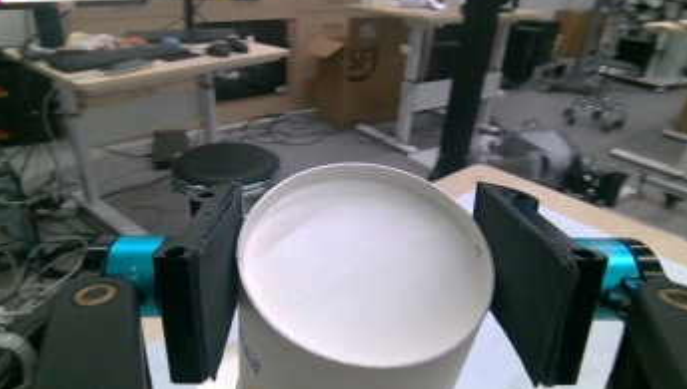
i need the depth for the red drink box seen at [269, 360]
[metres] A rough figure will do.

not visible

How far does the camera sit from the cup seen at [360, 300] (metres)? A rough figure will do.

0.1

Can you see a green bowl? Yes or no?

no

